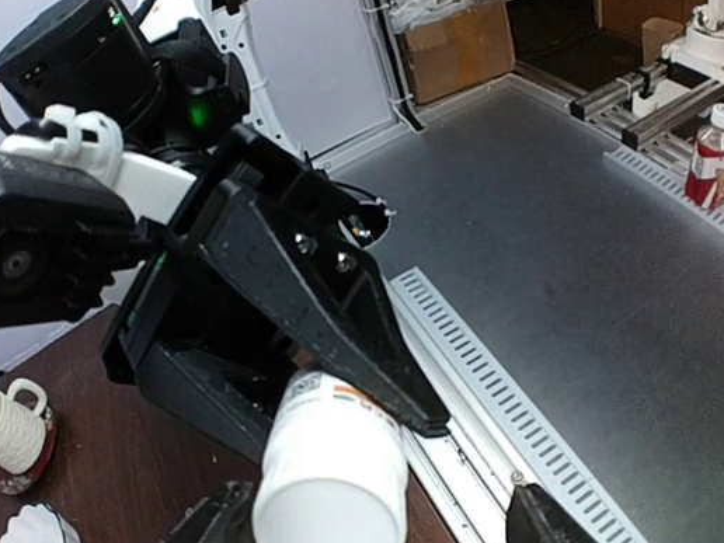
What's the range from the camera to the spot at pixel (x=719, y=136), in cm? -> 42.6 cm from the camera.
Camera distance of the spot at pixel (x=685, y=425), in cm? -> 34.7 cm.
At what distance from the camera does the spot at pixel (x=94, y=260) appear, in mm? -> It's roughly 102 mm from the lens.
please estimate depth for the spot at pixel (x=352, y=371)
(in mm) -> 114 mm or so.
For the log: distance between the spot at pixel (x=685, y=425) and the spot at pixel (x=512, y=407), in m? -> It comes to 0.169 m.
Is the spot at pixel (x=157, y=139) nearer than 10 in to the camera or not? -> yes
